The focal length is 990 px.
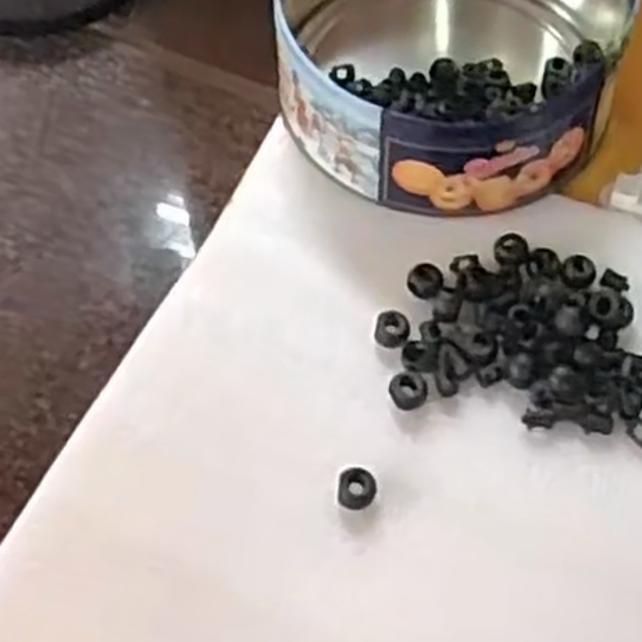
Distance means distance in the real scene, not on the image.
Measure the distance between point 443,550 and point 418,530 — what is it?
0.01 meters

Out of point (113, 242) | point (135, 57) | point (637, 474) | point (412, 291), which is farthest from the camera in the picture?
point (135, 57)

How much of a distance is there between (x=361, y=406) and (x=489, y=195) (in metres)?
0.13

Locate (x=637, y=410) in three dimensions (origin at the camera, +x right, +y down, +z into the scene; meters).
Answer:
(0.145, 0.041, 0.450)

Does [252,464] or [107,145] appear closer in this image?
[252,464]

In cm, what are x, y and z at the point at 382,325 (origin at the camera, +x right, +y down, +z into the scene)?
(3.0, 0.2, 47.4)

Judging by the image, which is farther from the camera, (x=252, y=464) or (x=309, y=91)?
(x=309, y=91)

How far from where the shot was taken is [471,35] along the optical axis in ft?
1.98

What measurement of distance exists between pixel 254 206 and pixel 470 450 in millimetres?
169

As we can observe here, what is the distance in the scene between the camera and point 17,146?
1259 millimetres

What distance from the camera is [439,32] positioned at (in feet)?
1.90

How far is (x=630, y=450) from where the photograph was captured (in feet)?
1.47

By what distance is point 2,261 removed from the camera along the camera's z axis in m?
1.15

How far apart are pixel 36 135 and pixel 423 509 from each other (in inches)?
38.44

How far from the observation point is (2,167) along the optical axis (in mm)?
1240

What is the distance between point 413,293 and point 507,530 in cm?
12.5

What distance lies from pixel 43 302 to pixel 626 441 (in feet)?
2.61

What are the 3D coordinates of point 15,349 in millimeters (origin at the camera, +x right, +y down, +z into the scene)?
(-318, 29, 1077)

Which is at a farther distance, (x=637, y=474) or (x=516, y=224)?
(x=516, y=224)

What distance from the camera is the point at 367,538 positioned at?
0.43m

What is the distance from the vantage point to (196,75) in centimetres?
128.8

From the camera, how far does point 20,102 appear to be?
4.317 feet

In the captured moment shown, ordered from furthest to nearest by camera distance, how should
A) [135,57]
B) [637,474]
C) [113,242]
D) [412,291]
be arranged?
1. [135,57]
2. [113,242]
3. [412,291]
4. [637,474]
